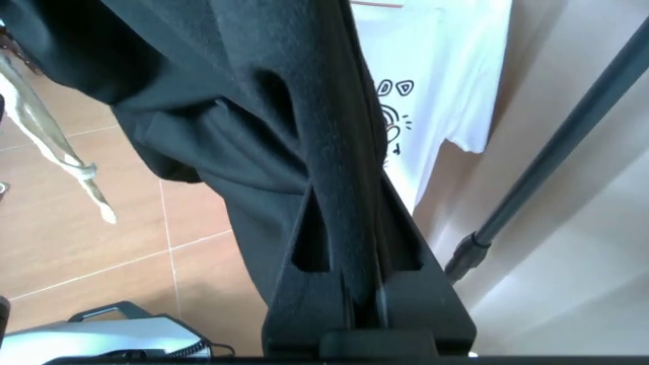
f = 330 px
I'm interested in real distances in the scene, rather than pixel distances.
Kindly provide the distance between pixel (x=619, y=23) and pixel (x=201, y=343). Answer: 40.0 inches
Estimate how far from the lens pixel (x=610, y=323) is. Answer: 22.4 inches
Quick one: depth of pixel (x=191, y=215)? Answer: 54.8 inches
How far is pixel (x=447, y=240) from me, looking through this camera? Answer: 35.4 inches
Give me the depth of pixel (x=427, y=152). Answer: 27.2 inches
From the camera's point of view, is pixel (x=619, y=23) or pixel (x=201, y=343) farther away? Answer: pixel (x=201, y=343)
